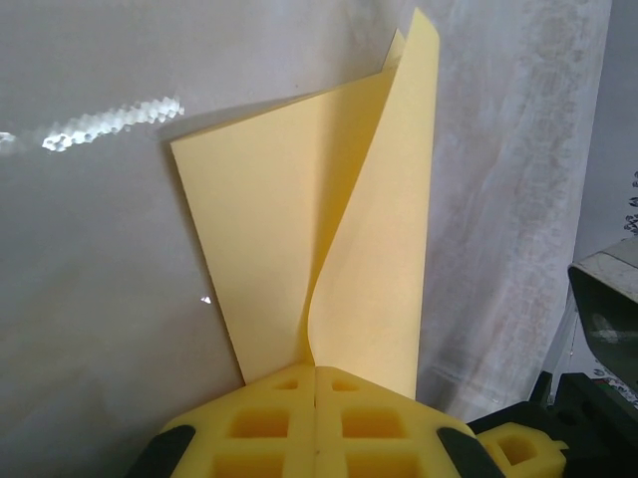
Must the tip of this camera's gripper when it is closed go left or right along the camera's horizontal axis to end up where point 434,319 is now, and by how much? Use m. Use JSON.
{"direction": "right", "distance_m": 0.047}

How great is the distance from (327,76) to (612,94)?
0.519 meters

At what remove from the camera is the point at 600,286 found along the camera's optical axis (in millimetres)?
108

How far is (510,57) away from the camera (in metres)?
0.168

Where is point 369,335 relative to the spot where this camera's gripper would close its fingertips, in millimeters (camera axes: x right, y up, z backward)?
(15, 8, -17)

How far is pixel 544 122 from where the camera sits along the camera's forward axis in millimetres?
234

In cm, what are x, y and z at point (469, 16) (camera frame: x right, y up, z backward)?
(5.2, 7.6, -13.0)

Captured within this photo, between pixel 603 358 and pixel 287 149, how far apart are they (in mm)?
124

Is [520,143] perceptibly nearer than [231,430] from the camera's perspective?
No

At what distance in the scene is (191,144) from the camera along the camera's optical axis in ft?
0.201

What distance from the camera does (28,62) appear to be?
0.145 feet

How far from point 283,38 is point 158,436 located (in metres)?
0.072

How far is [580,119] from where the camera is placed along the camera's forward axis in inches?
12.72

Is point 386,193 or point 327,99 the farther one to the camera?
point 386,193

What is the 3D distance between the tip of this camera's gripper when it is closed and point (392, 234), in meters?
0.045

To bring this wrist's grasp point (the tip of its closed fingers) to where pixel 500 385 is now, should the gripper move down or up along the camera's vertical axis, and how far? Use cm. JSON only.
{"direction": "down", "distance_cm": 6.8}

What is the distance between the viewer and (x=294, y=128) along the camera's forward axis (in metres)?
0.077

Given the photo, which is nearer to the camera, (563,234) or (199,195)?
(199,195)

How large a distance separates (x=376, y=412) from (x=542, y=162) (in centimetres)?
23.8

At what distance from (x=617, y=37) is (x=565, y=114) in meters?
0.255

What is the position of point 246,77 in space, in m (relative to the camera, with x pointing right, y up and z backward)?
(-0.011, 0.029, -0.067)

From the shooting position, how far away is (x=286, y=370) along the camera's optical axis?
0.282 ft

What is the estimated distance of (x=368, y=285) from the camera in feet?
0.347

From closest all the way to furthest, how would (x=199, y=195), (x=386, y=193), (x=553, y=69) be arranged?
1. (x=199, y=195)
2. (x=386, y=193)
3. (x=553, y=69)

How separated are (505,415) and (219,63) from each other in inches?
5.26

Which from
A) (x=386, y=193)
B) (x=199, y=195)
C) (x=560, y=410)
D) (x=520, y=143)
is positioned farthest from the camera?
(x=520, y=143)

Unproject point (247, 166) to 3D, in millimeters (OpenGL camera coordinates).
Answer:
(-12, 13, -70)
